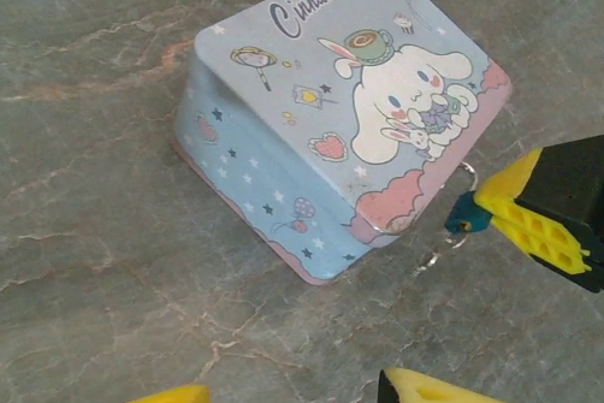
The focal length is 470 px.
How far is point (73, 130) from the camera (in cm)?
25.0
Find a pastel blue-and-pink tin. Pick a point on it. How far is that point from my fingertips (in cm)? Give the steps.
Where the fingertips would meet: at (293, 395), depth ≈ 9.4 cm
Pastel blue-and-pink tin: at (337, 99), depth ≈ 22.7 cm
Forward = object depth - fingertip depth = 22.7 - 9.4 = 13.3 cm
Right of the fingertips ≈ 2.3 cm
Down from the fingertips ≈ -9.3 cm
Distance = √(forward² + right² + down²) = √(13.3² + 2.3² + (-9.3)²) = 16.4 cm
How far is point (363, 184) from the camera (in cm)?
20.9
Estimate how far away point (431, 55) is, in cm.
27.5
